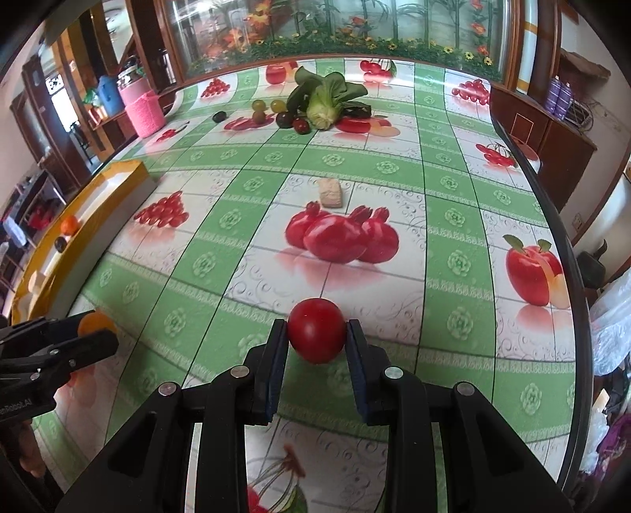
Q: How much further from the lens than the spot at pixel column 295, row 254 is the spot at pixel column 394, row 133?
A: Around 9.5 centimeters deeper.
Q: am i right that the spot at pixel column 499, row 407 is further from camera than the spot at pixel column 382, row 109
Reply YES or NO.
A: NO.
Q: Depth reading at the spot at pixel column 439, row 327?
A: 13.3 centimeters, roughly.
